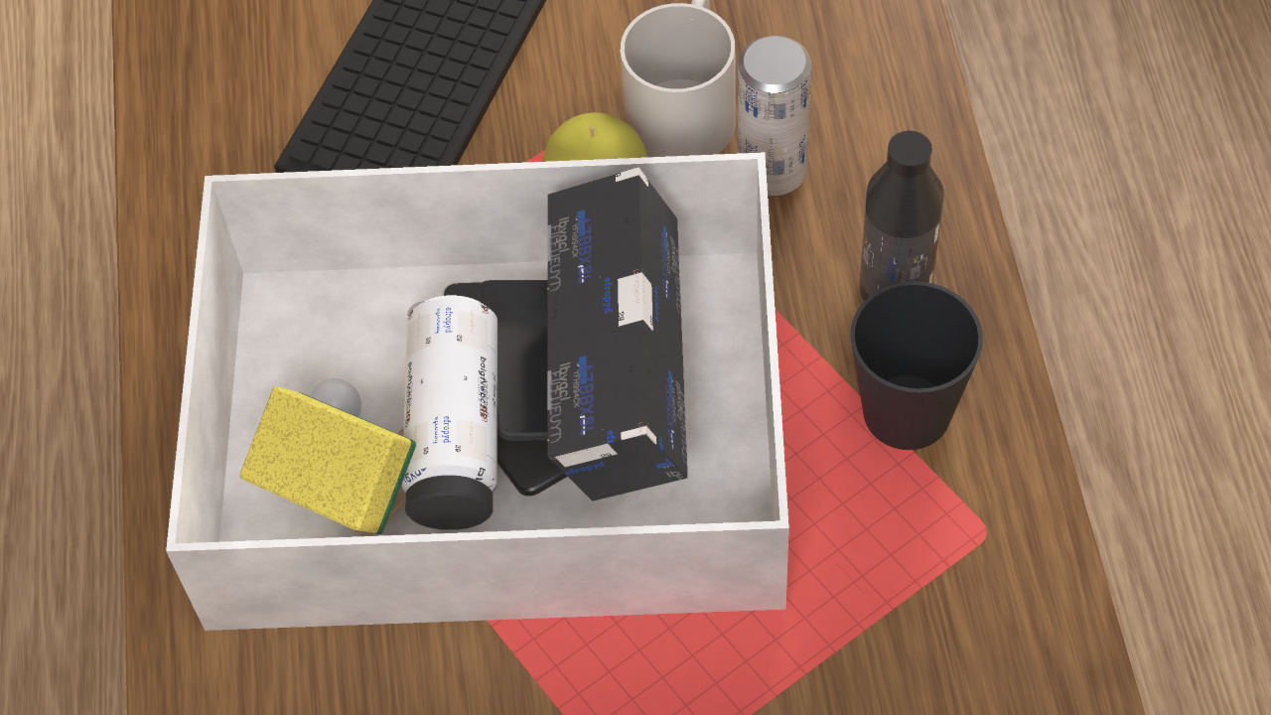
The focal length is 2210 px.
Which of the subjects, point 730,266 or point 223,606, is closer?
point 223,606

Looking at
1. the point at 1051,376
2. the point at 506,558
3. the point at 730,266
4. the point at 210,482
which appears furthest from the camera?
the point at 1051,376

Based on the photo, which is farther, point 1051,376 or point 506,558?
point 1051,376

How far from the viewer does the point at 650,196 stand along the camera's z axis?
1.53m

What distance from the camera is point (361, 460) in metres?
1.45

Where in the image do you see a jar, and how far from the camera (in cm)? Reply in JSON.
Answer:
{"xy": [451, 412], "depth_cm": 147.3}

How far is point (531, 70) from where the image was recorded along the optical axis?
69.70 inches

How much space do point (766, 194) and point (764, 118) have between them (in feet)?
0.28

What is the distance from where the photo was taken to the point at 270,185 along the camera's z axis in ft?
5.18

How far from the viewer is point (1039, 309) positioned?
7.883 ft

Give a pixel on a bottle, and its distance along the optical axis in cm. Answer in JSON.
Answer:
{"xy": [902, 216], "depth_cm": 152.8}

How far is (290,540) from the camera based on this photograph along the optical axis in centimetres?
141.8

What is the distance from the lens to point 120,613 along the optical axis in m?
2.25

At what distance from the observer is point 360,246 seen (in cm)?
164.6

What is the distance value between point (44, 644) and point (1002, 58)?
126.5 cm

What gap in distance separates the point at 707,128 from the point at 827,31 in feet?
0.54

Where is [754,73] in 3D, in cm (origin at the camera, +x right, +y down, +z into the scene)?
(8.5, -20.4, 158.7)

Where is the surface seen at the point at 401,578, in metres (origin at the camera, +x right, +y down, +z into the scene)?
(-0.154, 0.146, 1.457)

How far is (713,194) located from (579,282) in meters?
0.15
